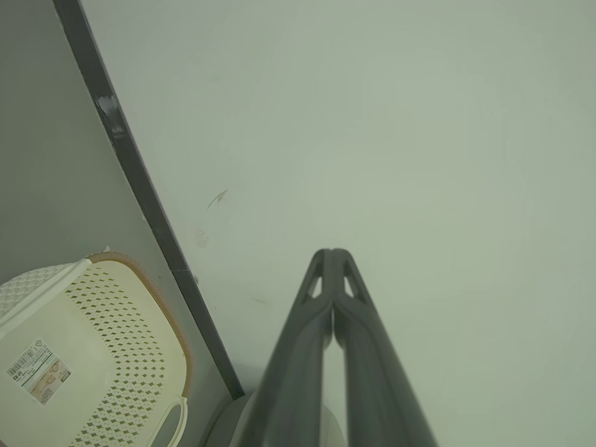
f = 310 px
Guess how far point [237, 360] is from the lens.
32.4 inches.
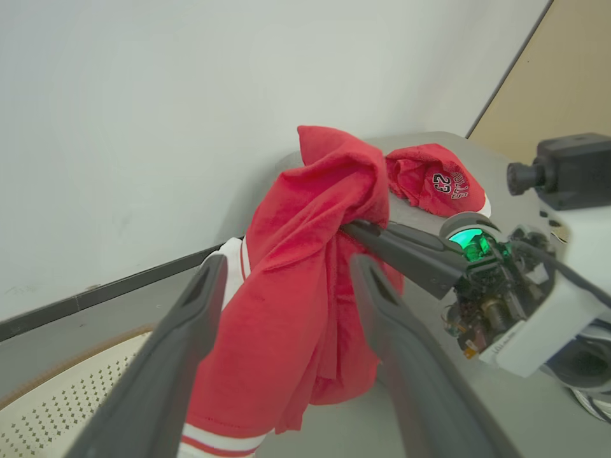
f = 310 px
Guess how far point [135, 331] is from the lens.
16.9 inches.
